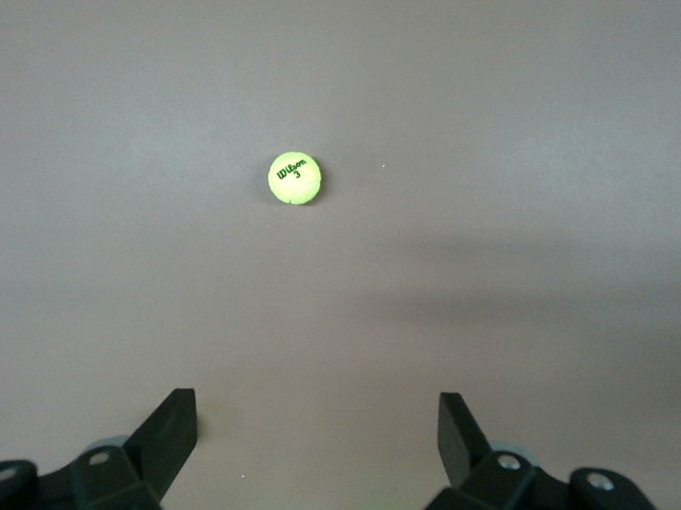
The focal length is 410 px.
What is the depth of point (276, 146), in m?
0.577
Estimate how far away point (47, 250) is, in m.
0.600
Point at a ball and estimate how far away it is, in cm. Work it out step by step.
Position in the image: (294, 177)
Opposite edges: (268, 178), (320, 178)
Span in the image = 320 - 268 = 52 px
Physical span ≈ 6.7 cm
Depth = focal length × physical span / span in the image = 410 × 6.7 / 52 = 52.8 cm
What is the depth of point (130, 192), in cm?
58.7
